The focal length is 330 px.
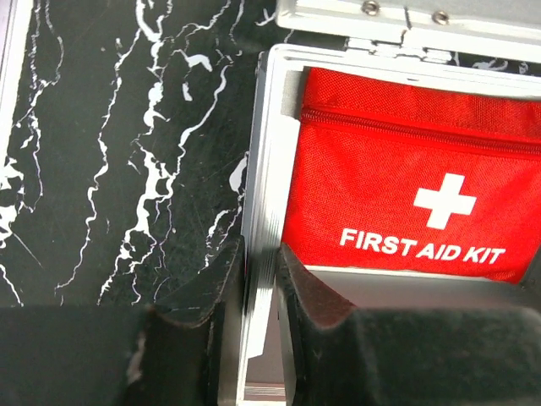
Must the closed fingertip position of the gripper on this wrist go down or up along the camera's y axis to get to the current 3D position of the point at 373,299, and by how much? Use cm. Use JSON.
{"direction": "down", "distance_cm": 3.9}

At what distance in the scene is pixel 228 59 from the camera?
0.205 metres

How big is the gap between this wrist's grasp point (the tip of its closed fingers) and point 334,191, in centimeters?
7.0

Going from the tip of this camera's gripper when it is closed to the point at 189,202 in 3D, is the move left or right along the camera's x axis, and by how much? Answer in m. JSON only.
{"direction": "left", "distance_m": 0.053}

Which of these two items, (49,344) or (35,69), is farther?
(35,69)

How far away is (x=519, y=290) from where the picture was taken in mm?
221

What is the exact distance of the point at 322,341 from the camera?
0.044 meters

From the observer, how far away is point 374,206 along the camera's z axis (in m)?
0.200

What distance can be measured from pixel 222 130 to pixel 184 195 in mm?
55

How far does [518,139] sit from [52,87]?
0.278m

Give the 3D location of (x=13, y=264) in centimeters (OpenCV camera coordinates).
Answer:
(-19.6, 4.6, 25.6)

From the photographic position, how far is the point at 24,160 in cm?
22.3

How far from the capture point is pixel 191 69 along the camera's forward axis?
20.6 centimetres

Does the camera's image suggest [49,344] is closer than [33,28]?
Yes

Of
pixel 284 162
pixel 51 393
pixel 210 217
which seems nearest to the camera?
pixel 51 393

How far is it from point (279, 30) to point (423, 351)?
20.7 centimetres

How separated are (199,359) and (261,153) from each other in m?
0.085

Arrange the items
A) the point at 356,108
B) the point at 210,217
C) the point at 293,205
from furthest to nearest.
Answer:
the point at 210,217, the point at 293,205, the point at 356,108

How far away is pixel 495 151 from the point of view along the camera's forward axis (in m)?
0.185

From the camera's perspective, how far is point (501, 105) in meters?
0.175

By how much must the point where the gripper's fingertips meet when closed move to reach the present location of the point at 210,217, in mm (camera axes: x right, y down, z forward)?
(-39, -10, 99)

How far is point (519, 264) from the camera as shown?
0.715ft

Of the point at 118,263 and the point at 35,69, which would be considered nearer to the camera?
the point at 35,69

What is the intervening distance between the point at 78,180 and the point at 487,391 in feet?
0.835

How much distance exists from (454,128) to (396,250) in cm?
8.1

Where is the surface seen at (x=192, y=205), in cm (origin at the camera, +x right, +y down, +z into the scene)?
(-5.3, 0.0, 24.3)

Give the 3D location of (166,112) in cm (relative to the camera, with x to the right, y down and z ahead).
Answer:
(-6.4, -6.0, 21.6)
